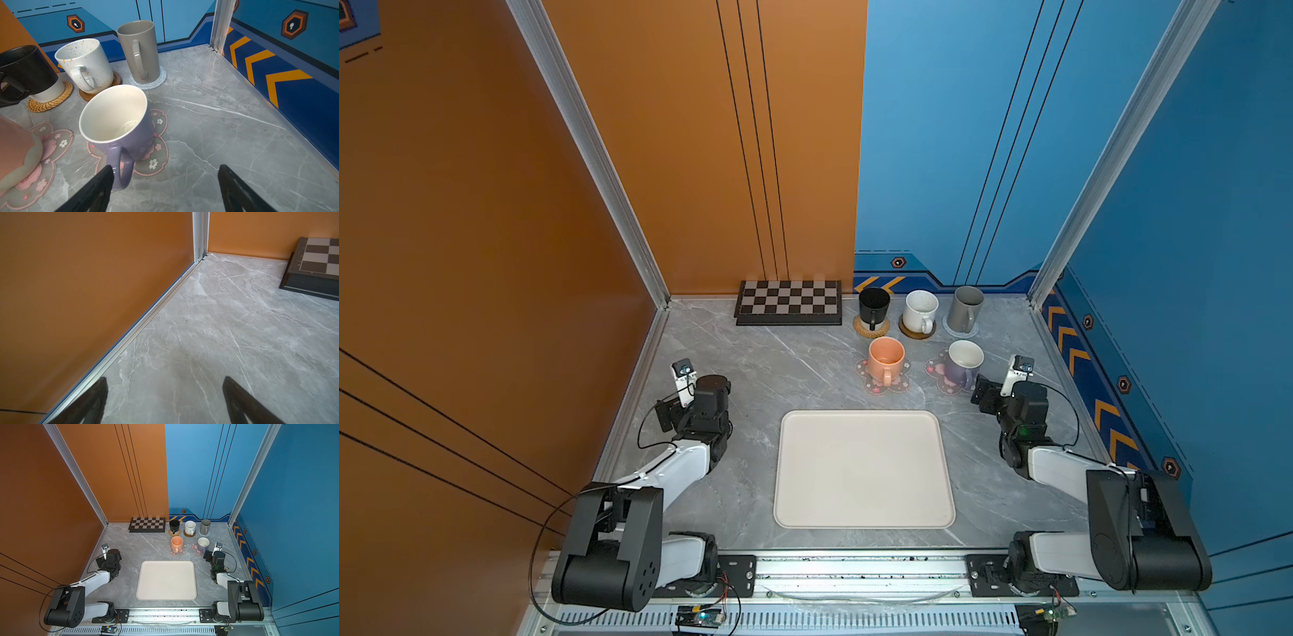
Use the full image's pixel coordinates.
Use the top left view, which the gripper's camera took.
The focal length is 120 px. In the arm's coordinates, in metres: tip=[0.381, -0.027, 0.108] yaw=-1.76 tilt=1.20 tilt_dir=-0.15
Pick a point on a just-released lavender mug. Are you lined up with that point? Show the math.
Just-released lavender mug: at (117, 128)
Where the gripper would land if lowered vertically: (171, 191)
Error right in the picture ≈ -0.095 m
Error up in the picture ≈ 0.092 m
Picture right, in the arm's axes = (cos(yaw), sin(yaw)) = (cos(-1.76), sin(-1.76)) = (-0.188, -0.982)
Picture up, in the arm's axes = (-sin(yaw), cos(yaw)) = (0.982, -0.188)
Move = error right · picture right + error up · picture up = -0.095 · (-0.188, -0.982) + 0.092 · (0.982, -0.188) = (0.108, 0.076) m
Goal = tip + move = (0.381, -0.027) + (0.108, 0.076) = (0.489, 0.049) m
Length of the move = √(0.108² + 0.076²) = 0.132 m
Lined up (within 0.02 m)? 0.132 ≥ 0.02, so no
